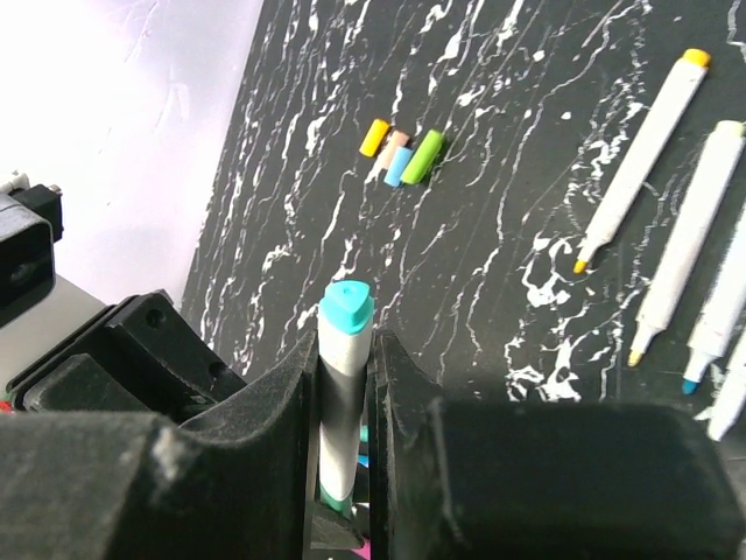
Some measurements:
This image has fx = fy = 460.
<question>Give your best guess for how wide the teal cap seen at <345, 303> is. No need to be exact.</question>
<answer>13mm.</answer>
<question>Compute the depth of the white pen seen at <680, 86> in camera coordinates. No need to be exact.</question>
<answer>208mm.</answer>
